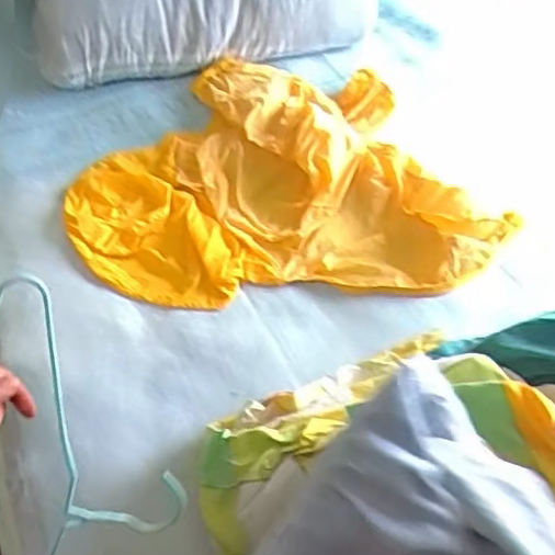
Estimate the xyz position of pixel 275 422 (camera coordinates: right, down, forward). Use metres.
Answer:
(-0.002, 0.150, 0.661)

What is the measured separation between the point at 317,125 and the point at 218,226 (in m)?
0.225

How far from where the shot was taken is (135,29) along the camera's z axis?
46.88 inches

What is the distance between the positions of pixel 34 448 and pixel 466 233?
2.085 feet

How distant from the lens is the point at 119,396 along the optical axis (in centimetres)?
79.3

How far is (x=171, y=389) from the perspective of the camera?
808mm

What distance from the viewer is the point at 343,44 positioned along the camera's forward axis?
1.140 m

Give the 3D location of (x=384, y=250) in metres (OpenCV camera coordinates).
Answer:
(0.153, -0.038, 0.919)

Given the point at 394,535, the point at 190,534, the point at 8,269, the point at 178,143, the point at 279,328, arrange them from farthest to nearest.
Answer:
the point at 178,143 > the point at 8,269 > the point at 279,328 > the point at 190,534 > the point at 394,535

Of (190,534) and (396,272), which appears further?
(396,272)

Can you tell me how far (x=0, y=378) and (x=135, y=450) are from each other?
0.273m

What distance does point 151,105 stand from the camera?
3.740 feet

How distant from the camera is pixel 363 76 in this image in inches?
42.34

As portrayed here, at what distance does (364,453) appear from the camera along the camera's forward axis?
1.672 ft

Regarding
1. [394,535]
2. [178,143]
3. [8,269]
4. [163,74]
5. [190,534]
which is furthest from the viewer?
[163,74]

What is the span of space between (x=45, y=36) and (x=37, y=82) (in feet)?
0.308

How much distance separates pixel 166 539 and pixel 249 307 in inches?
12.96

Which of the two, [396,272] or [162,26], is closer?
[396,272]

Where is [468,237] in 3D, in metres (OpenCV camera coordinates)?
(0.267, -0.056, 0.899)

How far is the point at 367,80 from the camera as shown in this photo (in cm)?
108.7

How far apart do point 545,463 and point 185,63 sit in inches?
34.77

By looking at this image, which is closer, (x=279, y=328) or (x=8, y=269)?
(x=279, y=328)

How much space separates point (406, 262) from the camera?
899mm
